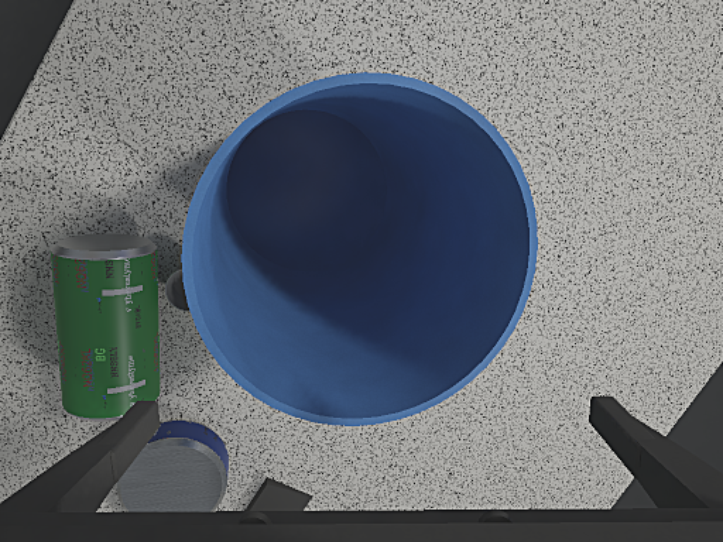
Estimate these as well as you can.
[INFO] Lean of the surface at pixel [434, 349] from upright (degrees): 0 deg
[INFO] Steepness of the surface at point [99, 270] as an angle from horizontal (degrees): 7 deg
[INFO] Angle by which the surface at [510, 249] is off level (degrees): 90 deg
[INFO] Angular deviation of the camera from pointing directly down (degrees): 19 deg
